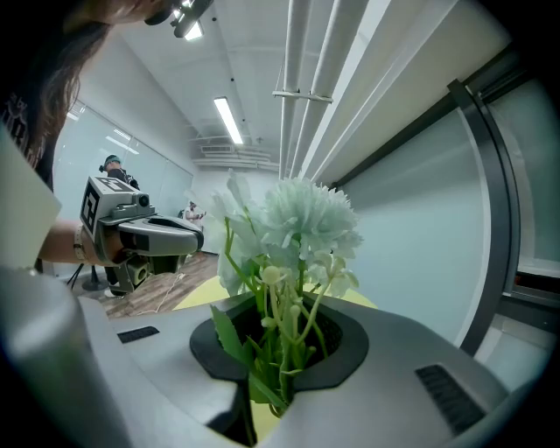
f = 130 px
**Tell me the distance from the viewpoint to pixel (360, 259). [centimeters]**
118.8

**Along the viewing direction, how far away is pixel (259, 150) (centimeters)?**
336.8

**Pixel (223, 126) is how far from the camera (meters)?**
2.641

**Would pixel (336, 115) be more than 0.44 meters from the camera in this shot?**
Yep

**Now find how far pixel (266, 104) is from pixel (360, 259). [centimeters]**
293.4

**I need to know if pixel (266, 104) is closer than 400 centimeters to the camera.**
Yep

